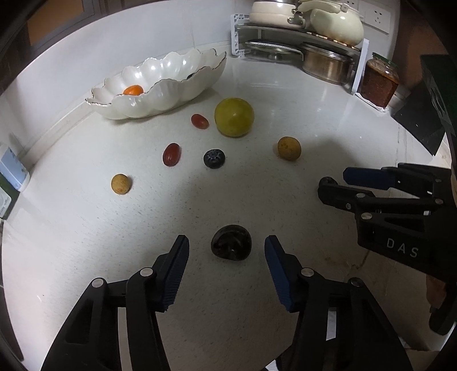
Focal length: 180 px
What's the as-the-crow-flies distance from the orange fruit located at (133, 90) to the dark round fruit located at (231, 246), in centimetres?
32.9
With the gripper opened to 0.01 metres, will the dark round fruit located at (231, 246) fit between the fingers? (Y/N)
N
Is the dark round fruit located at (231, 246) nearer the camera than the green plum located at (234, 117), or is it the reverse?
dark round fruit
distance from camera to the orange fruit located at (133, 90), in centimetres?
26.1
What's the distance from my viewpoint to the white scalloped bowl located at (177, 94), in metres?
0.217
